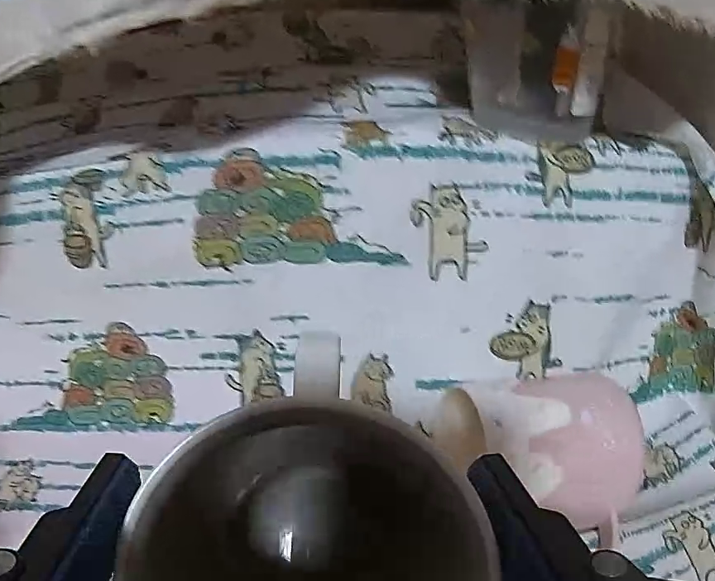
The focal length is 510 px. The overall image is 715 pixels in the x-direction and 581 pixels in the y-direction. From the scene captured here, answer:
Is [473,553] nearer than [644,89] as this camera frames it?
Yes

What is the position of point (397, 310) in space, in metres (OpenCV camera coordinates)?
(0.022, 0.011, 0.276)

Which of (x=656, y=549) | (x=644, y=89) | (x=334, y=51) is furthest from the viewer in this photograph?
(x=334, y=51)

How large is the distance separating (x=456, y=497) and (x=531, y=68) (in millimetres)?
223

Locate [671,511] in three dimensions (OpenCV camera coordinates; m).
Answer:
(0.176, 0.116, 0.220)

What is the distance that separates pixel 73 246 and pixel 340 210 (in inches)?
5.89

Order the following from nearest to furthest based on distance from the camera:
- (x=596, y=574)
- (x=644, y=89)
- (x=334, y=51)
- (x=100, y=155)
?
(x=596, y=574)
(x=100, y=155)
(x=644, y=89)
(x=334, y=51)

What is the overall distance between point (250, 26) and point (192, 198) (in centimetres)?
18.6

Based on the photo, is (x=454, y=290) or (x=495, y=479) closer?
(x=495, y=479)

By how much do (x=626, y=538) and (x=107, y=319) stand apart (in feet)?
1.02

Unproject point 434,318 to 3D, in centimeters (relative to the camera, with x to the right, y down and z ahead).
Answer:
(4.2, 1.5, 27.7)

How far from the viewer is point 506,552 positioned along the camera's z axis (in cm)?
8.2

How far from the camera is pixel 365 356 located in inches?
11.08

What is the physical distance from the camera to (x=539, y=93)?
240mm

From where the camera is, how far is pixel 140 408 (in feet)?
0.91

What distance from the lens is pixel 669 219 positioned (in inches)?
10.94

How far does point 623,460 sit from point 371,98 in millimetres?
258

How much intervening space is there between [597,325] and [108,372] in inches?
11.62

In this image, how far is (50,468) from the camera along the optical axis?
0.24 m

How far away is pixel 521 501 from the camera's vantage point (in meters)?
0.09

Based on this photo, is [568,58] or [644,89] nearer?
[568,58]

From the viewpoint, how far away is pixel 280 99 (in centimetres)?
30.7

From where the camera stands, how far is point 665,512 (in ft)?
0.72
